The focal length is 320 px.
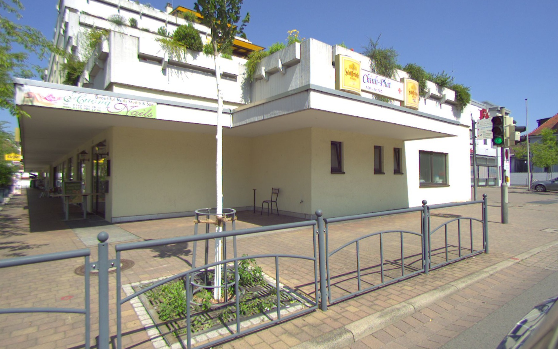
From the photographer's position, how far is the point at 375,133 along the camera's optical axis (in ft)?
35.9

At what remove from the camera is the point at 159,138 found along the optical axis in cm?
967

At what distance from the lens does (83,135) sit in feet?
35.3

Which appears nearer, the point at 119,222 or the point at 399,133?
the point at 119,222

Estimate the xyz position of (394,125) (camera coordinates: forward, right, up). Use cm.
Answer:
(944, 344, 140)

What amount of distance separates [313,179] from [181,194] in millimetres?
4238

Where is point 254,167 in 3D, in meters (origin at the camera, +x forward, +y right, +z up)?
(11.73, -0.90, 0.26)

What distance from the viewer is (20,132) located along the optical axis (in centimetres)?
949

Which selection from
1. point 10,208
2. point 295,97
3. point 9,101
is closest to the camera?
point 9,101

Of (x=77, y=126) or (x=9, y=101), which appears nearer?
(x=9, y=101)

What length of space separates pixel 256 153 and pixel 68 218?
6502mm

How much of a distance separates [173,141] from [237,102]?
276cm

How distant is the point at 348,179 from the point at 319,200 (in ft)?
5.09

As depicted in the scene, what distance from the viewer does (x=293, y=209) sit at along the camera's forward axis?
10.0 meters

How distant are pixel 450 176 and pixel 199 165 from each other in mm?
11944

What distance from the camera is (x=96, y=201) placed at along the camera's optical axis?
10.9 meters

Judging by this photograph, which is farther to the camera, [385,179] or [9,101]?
[385,179]

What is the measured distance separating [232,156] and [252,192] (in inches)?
59.5

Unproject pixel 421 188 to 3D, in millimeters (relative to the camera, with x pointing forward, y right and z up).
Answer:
(13483, 6061, -545)

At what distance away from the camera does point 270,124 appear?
887cm

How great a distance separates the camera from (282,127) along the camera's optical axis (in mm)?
9636

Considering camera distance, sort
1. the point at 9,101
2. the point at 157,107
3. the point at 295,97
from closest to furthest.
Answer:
the point at 9,101
the point at 295,97
the point at 157,107

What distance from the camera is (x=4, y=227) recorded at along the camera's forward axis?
27.6 feet
